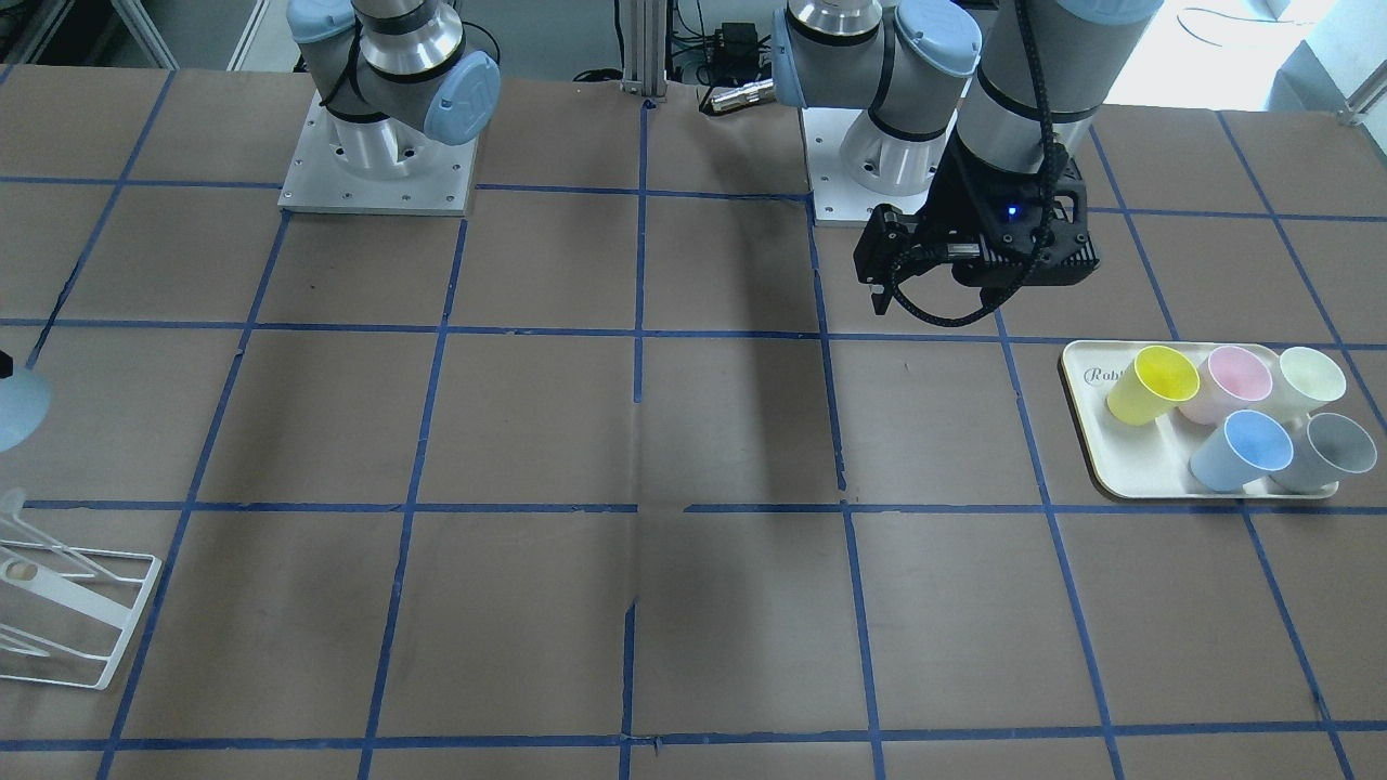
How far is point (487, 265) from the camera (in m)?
1.015
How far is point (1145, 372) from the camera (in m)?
0.914
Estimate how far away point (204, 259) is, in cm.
99.4
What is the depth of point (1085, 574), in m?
0.834
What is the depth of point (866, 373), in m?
0.952
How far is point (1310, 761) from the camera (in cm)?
75.0
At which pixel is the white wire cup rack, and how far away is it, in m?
(66, 618), 0.761 m
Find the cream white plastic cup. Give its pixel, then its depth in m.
(1304, 380), 0.921 m
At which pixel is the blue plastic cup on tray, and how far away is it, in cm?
(1246, 445), 87.3 cm
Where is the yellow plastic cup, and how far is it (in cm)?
(1157, 378), 92.1 cm
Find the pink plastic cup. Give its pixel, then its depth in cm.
(1230, 378), 92.1 cm
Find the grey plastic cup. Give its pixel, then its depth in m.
(1327, 452), 0.875 m
